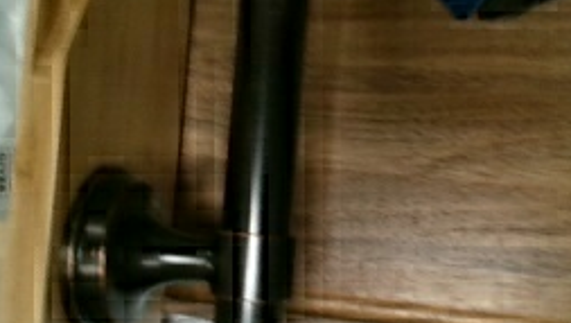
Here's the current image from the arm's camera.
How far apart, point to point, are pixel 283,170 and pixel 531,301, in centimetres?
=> roughly 11.5 centimetres
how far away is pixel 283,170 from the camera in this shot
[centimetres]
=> 20.9 centimetres.
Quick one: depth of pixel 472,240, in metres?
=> It's 0.260 metres away.
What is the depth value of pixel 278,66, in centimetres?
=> About 21.0 centimetres.
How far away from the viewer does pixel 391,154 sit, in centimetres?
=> Somewhere near 26.9 centimetres.
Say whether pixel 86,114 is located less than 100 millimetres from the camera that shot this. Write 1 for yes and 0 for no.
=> 0
